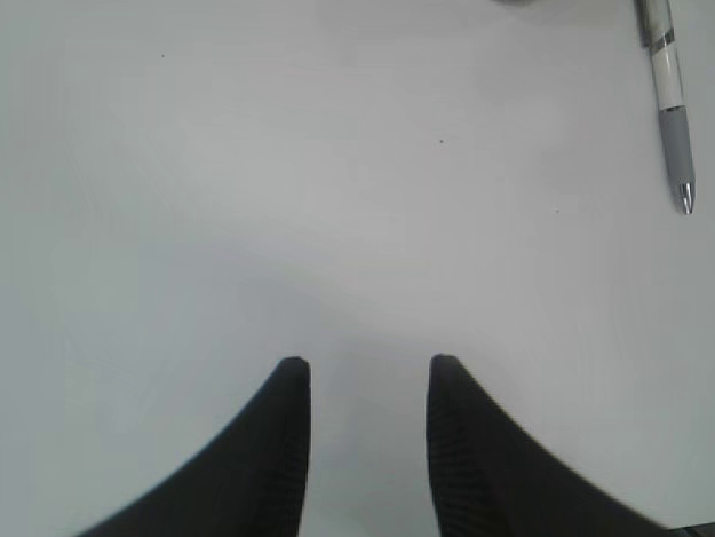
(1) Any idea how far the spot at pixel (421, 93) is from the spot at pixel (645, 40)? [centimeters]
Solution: 12.3 centimeters.
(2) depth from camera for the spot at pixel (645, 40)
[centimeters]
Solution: 29.6 centimeters.
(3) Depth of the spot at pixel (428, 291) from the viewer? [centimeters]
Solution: 29.2 centimeters.
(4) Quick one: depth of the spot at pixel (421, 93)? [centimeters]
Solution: 28.8 centimeters.
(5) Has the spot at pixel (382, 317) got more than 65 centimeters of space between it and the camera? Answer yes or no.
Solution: No.
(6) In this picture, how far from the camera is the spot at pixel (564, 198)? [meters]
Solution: 0.296 meters.
